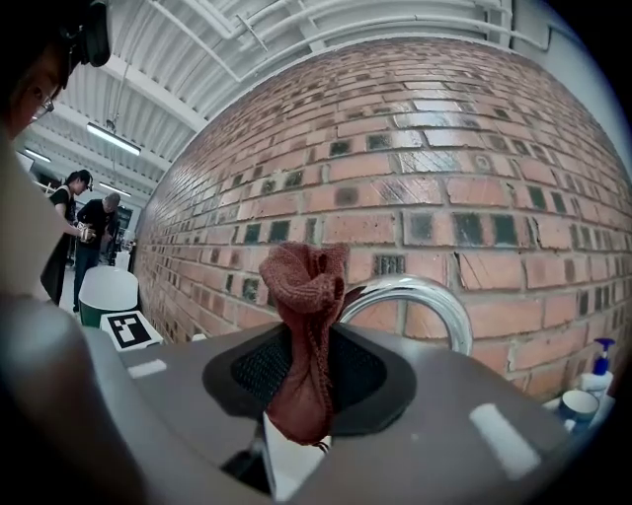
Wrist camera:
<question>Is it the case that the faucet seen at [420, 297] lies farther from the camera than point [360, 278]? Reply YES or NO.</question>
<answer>NO</answer>
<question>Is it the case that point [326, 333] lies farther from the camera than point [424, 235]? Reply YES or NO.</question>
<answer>NO</answer>
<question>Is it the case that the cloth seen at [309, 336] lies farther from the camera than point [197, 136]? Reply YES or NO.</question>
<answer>NO</answer>
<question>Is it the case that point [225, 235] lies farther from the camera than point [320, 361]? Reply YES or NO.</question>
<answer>YES</answer>
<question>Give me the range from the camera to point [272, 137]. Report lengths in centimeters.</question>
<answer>39.6</answer>
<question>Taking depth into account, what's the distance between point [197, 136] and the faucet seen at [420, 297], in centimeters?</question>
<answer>225.7</answer>
